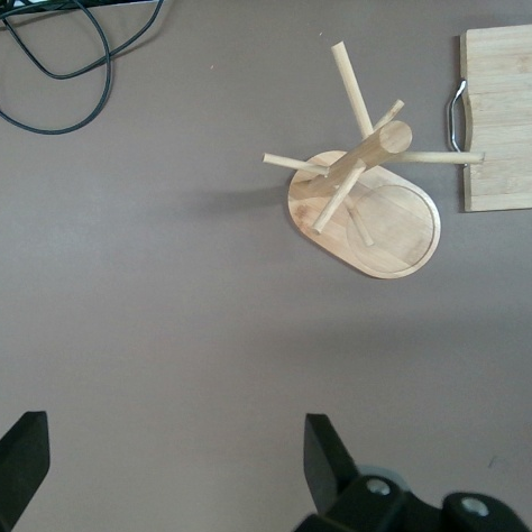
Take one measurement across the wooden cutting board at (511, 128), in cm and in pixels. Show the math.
Physical size ≈ 23.6 cm
Edges: (509, 27), (514, 208)
Apparent size = sqrt((514 - 509)^2 + (208 - 27)^2) = 181 px
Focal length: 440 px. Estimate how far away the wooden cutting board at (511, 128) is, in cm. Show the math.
Depth = focal length * physical size / apparent size = 440 * 23.6 / 181 = 57.4 cm
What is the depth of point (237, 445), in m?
0.633
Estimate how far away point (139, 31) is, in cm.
60.4
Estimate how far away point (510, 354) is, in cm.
60.8
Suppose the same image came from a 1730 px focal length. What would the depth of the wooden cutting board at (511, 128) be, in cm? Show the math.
Depth = focal length * physical size / apparent size = 1730 * 23.6 / 181 = 225.6 cm
